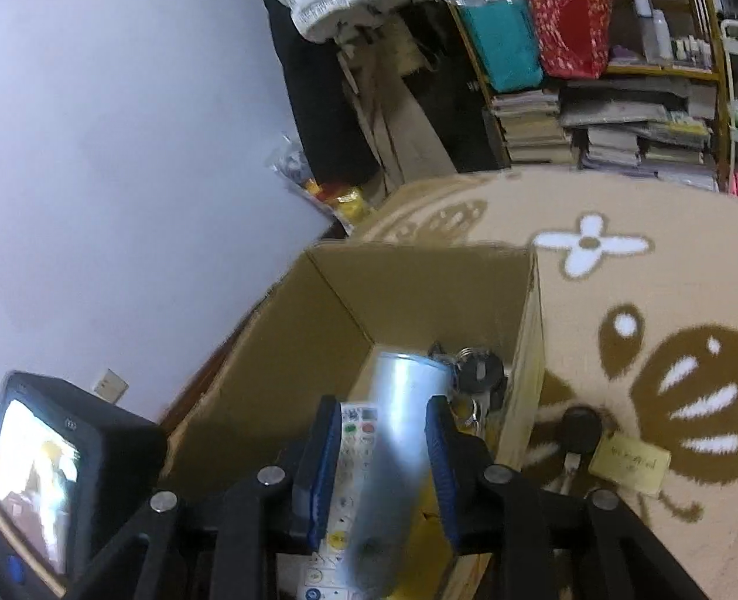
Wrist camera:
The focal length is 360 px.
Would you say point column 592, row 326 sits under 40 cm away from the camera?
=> Yes
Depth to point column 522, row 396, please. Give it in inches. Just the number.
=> 5.3
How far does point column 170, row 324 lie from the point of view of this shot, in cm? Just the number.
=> 100.0
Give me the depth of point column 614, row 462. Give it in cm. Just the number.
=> 15.6
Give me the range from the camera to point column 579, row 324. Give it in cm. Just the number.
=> 22.6
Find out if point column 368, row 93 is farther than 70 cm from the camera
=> Yes
